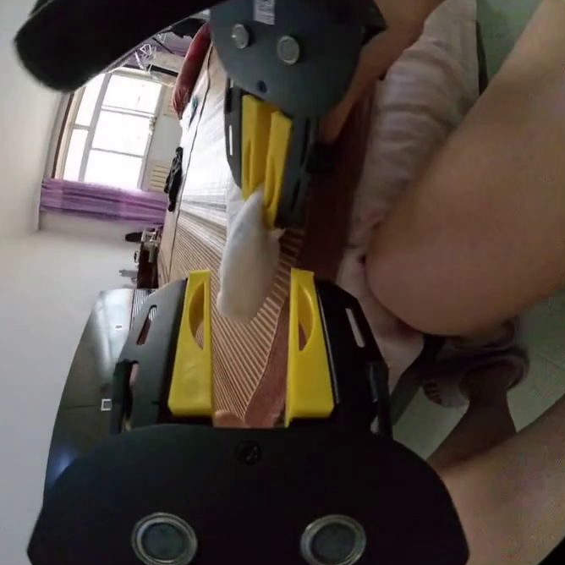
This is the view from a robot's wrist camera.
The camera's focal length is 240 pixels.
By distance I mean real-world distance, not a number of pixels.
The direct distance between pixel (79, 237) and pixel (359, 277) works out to 20 feet.
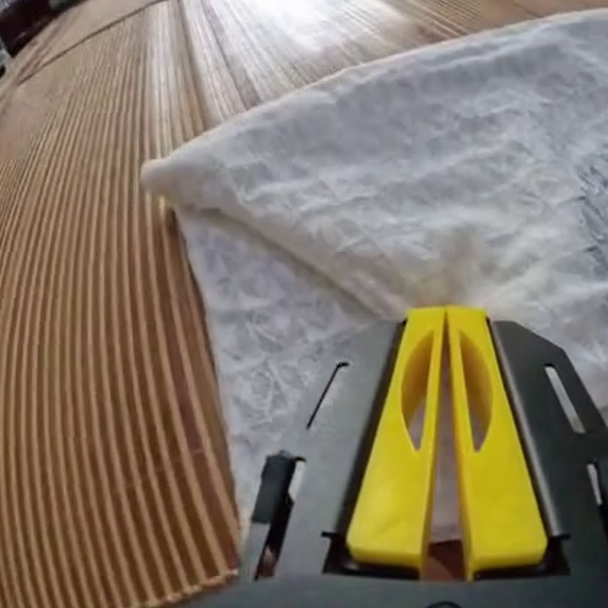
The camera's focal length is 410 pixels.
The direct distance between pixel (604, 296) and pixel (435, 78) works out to 1 foot.
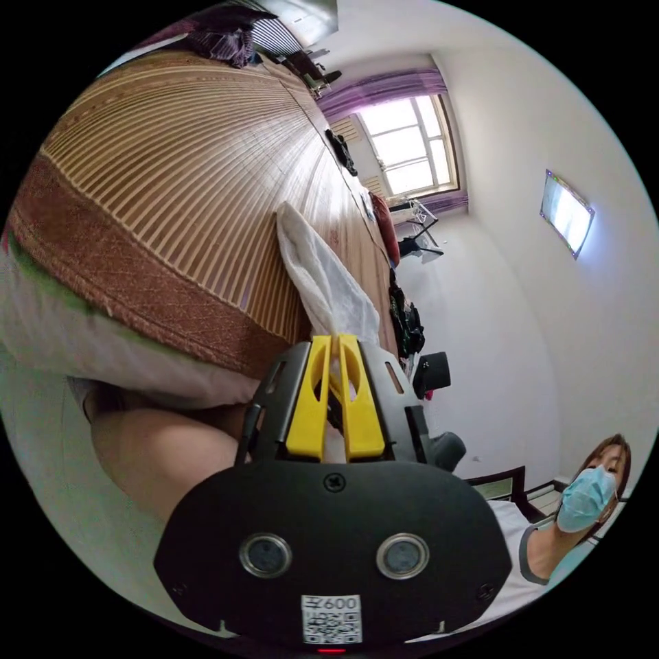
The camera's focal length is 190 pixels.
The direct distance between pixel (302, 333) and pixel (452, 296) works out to 16 feet.
